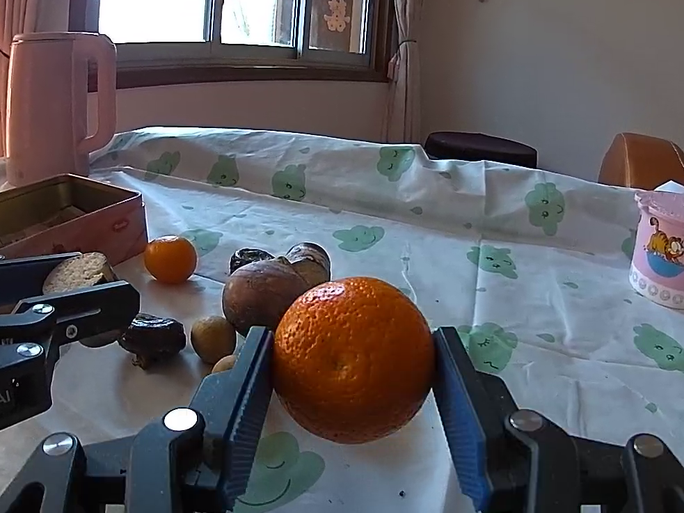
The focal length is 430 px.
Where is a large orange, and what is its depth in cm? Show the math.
Position in the image: (353, 345)
Edges: (273, 360), (433, 360)
Size in pixels = 433 - 273 = 160 px
Actual size: about 4.1 cm
Depth = focal length * actual size / size in pixels = 430 * 4.1 / 160 = 11.0 cm
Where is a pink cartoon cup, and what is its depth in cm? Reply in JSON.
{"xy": [682, 229], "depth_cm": 27.5}
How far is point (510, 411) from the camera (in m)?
0.077
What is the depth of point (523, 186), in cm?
44.1
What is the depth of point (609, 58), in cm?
195.1
